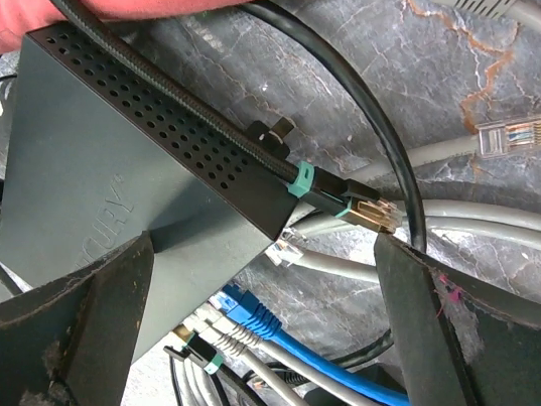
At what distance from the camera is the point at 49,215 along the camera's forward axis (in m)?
0.168

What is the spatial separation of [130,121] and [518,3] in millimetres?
124

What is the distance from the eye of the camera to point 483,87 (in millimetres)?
135

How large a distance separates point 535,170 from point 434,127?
4.0 centimetres

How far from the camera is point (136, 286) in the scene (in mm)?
131

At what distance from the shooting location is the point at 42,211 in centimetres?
16.8

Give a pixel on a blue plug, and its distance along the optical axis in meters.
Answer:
(252,316), 0.178 meters

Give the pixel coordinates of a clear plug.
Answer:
(289, 244)

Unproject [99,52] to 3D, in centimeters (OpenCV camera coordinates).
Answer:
(-5.7, -5.0, 12.8)

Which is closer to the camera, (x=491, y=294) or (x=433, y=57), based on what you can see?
(x=491, y=294)

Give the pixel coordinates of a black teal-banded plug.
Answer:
[190, 349]

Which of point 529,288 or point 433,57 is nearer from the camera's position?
point 433,57

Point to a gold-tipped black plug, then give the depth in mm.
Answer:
[367, 211], 142 mm

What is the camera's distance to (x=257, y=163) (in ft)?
0.448

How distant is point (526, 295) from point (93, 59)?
0.638ft

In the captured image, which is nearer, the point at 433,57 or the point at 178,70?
the point at 433,57

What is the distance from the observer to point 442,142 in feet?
0.486

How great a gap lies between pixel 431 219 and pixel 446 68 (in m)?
0.062

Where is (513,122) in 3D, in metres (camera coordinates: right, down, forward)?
(0.086, -0.029, 0.138)

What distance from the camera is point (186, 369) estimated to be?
0.246 metres

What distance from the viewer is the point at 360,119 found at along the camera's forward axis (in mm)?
153
